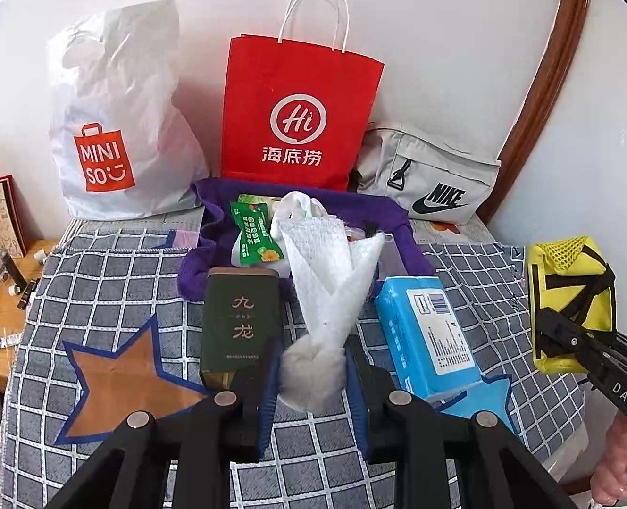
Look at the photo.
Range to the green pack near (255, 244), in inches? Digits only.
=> 14.4
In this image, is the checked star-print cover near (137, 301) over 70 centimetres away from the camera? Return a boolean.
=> false
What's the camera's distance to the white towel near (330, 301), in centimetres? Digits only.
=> 12.3
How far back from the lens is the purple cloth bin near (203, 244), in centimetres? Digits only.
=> 35.3
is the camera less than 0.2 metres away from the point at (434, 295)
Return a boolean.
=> false
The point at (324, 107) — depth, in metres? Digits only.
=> 0.398
